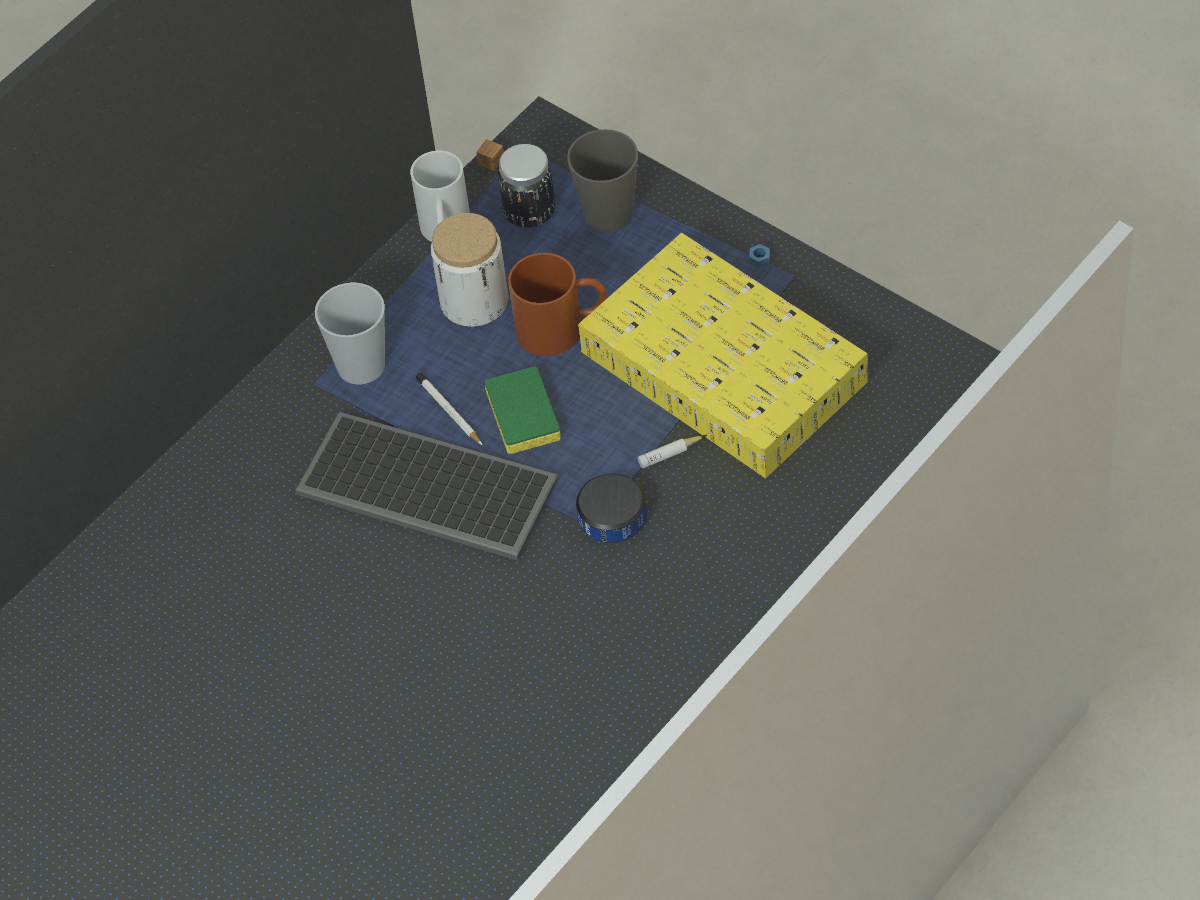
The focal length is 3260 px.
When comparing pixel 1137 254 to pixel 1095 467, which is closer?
pixel 1095 467

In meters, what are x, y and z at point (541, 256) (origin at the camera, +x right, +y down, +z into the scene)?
(-0.074, -0.246, 4.139)

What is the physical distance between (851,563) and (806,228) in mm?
1685

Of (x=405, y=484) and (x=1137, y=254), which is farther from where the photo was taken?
(x=1137, y=254)

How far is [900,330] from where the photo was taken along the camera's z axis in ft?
13.639

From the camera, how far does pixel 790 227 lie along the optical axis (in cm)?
519.8

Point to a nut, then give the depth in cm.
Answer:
(759,251), 424.0 cm

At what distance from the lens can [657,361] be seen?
13.372 ft

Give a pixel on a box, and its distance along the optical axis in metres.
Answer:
[724, 354], 4.075 metres

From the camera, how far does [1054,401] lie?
151.98 inches

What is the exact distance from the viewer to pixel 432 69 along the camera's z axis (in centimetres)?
545.9

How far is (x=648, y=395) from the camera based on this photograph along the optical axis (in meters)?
4.112

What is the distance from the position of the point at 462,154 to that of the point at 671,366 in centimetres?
136.3

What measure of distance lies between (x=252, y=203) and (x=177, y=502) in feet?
1.807

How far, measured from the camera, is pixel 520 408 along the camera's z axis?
4.091m

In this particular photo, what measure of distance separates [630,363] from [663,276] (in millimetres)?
138

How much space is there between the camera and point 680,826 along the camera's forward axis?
3550 mm

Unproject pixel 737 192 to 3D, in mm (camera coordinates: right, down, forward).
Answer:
(221, -414, 5250)
